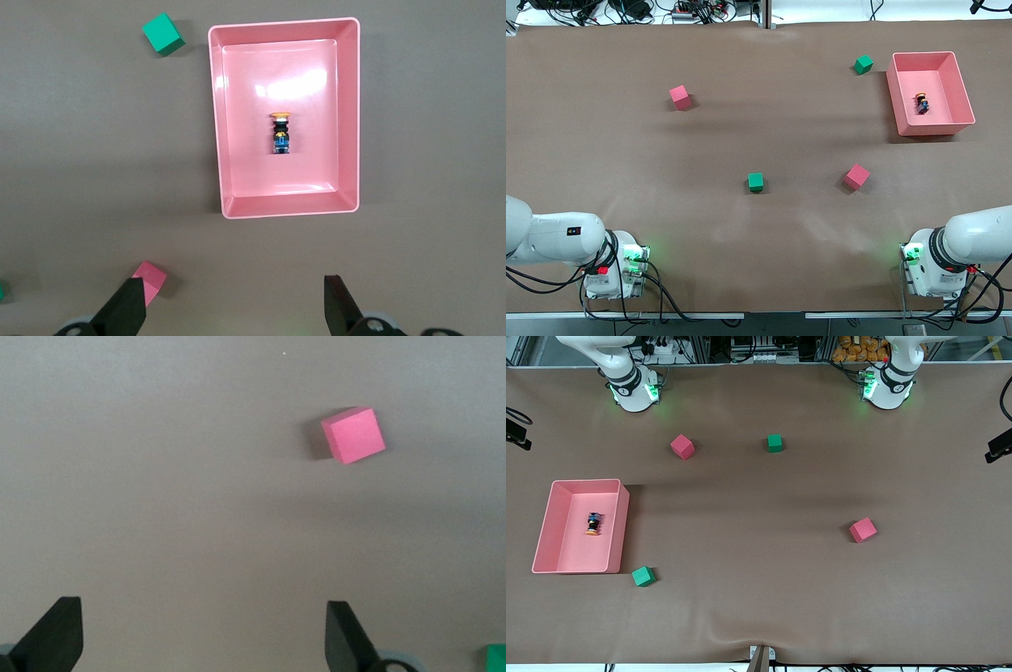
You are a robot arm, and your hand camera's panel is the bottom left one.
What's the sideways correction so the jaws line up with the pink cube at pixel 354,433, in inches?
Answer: I'd say 6.9 in right.
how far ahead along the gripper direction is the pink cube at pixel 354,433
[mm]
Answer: 399 mm.
